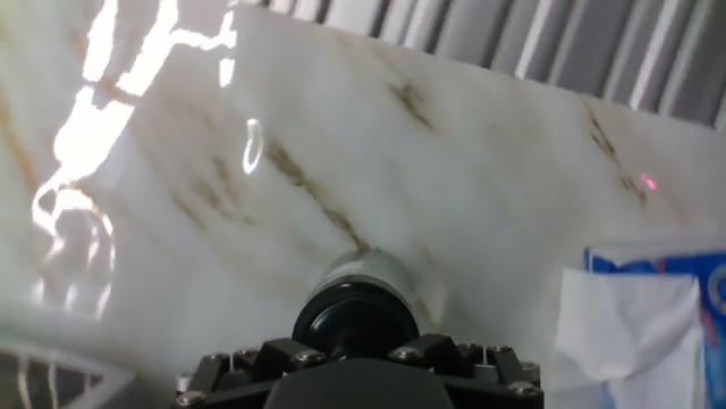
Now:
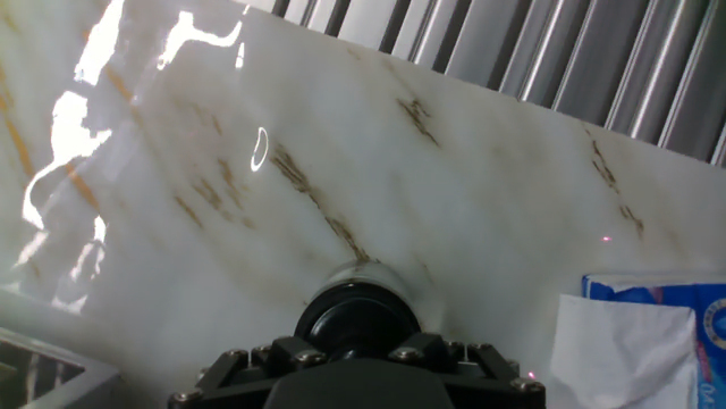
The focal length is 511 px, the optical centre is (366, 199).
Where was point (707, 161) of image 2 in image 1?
[708, 126]
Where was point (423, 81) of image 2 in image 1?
[415, 64]
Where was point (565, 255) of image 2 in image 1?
[567, 230]
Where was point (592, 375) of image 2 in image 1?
[598, 349]
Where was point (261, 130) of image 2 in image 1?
[253, 125]
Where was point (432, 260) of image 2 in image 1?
[434, 244]
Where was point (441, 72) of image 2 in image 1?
[433, 53]
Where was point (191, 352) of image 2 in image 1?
[205, 348]
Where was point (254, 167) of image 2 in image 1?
[250, 164]
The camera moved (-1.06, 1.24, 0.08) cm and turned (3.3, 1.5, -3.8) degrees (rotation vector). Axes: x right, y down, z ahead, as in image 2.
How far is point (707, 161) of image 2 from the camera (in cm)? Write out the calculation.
Same point in image 1: (708, 126)
Lens distortion: small
Corrected for the turn = (708, 126) rotated by (-3.3, -1.5, 3.8) degrees = (690, 179)
Parallax in y = 179 - 161 = 18 px
Pixels from centre = 179 - 199 = -20 px
Depth = (focal length * move down - pixels from centre * move ahead) / parallax = (511 * 1.24 - (-20) * 0.08) / 18 = (633.64 - (-1.6)) / 18 = 635.24 / 18 = 35.3 cm
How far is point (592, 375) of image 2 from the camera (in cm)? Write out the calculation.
Same point in image 1: (598, 349)
Lens distortion: small
Corrected for the turn = (598, 349) rotated by (-3.3, -1.5, 3.8) degrees = (575, 394)
Parallax in y = 394 - 375 = 19 px
Pixels from centre = 394 - 199 = 195 px
Depth = (focal length * move down - pixels from centre * move ahead) / parallax = (511 * 1.24 - 195 * 0.08) / 19 = (633.64 - 15.6) / 19 = 618.04 / 19 = 32.5 cm
